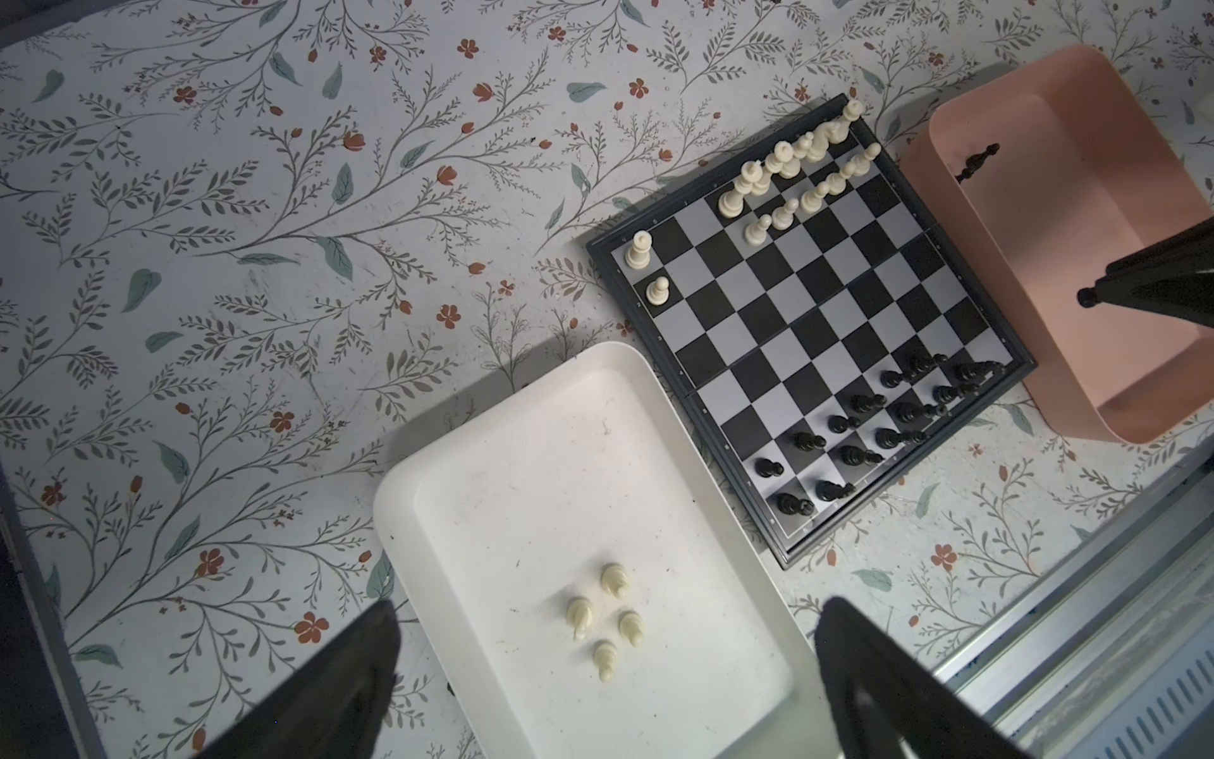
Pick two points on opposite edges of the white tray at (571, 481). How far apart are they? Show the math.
Real size ≈ 19.0 cm
Edge pixels: (458, 697), (743, 535)
Apparent size = √((743 − 458)² + (697 − 535)²) = 328 px
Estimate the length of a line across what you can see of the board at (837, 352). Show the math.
Real size ≈ 24.6 cm
Edge pixels: (720, 165), (909, 467)
Apparent size = √((909 − 720)² + (467 − 165)²) = 356 px
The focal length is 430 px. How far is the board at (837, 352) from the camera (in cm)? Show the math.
Depth = focal length × real size ÷ apparent size = 430 × 24.6 ÷ 356 = 29.7 cm
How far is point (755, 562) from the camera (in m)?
0.267
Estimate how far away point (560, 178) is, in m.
0.336
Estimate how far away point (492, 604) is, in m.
0.279
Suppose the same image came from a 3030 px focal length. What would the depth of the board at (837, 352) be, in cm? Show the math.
Depth = focal length × real size ÷ apparent size = 3030 × 24.6 ÷ 356 = 209.4 cm
